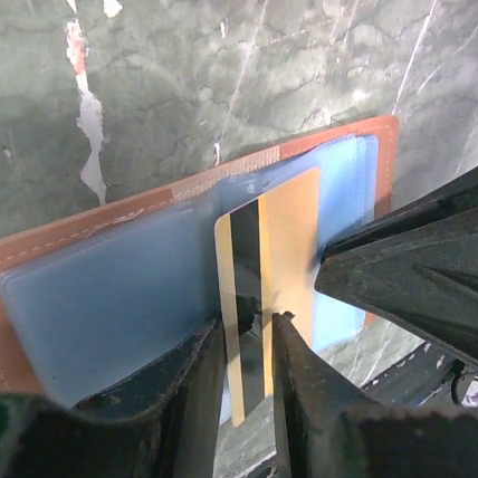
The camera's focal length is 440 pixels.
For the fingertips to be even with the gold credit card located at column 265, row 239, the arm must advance 0.020 m.
